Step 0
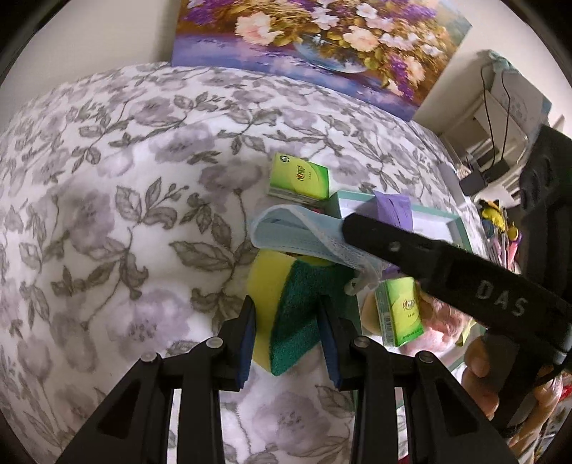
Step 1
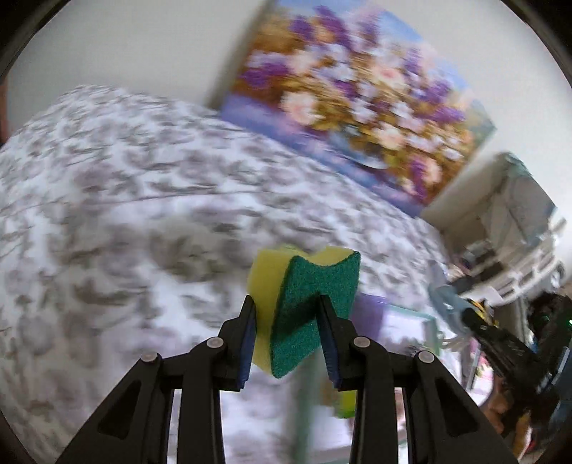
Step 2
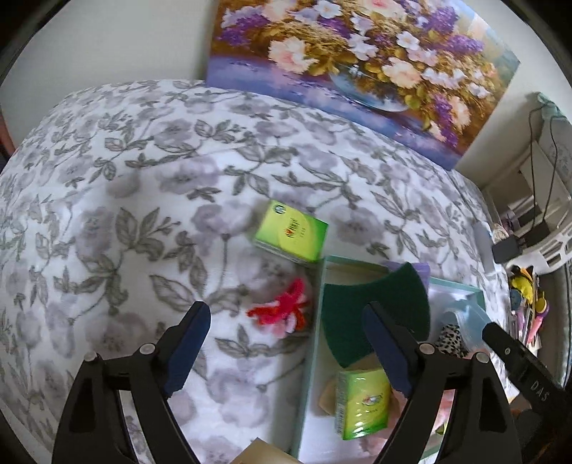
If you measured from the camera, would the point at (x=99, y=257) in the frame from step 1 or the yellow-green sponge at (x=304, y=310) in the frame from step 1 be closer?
The yellow-green sponge at (x=304, y=310) in the frame from step 1.
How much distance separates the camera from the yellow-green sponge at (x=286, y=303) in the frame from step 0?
About 10.4 centimetres.
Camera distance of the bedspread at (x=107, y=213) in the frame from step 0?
About 16.1 centimetres.
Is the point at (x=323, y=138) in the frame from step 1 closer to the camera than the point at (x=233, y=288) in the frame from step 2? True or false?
False.
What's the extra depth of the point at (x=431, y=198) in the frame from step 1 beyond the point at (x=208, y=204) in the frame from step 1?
About 23.5 centimetres.
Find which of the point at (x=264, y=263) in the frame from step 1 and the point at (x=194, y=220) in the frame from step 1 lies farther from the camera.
The point at (x=194, y=220) in the frame from step 1.
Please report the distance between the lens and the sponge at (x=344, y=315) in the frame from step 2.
About 17.2 centimetres.
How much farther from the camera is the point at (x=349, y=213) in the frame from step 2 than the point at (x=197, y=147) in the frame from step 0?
4.4 centimetres.
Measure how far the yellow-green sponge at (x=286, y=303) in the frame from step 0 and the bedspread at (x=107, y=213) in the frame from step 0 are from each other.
About 19.3 centimetres.
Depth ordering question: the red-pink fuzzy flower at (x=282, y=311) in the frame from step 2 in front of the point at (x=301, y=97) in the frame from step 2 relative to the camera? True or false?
True.
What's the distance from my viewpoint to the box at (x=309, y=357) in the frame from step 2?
About 16.6 centimetres.
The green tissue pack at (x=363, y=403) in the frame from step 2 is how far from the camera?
About 13.5 centimetres.
